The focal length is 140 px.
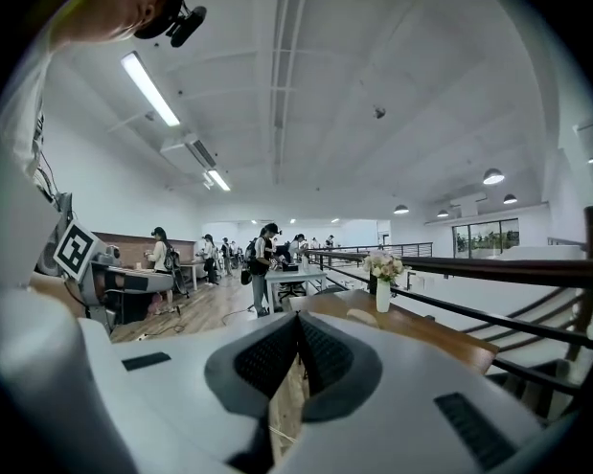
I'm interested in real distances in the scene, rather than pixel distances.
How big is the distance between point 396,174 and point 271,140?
383.8cm

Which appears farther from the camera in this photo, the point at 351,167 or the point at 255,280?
the point at 351,167

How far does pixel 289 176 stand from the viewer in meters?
4.407

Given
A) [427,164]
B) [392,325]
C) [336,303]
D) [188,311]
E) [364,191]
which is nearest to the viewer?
[392,325]

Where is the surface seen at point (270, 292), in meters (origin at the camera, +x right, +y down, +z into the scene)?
(-0.314, 0.669, 1.664)

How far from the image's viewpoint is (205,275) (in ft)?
15.211

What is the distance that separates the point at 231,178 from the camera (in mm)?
4069

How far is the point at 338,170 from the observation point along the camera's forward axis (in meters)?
4.041

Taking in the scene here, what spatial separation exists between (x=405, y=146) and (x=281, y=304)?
448.8 centimetres

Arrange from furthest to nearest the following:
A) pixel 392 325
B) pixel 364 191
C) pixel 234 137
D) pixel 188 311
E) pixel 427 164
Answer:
pixel 364 191
pixel 427 164
pixel 234 137
pixel 188 311
pixel 392 325

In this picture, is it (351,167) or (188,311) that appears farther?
(351,167)

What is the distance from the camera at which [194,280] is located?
3.238m

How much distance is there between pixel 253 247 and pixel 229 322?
3.921ft

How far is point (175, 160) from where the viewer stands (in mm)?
2034

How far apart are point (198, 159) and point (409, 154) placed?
15.656 ft

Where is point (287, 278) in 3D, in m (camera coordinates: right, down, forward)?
(-0.107, 0.503, 1.723)

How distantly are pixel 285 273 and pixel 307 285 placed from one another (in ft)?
3.462

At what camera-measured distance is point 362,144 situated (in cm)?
285.0

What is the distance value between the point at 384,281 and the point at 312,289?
2.424m

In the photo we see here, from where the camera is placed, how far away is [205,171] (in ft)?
8.691

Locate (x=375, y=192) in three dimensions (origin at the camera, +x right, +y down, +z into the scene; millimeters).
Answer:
(2853, -1623, 4770)

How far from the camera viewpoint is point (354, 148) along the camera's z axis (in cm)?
304.2

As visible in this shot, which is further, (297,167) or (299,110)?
(297,167)
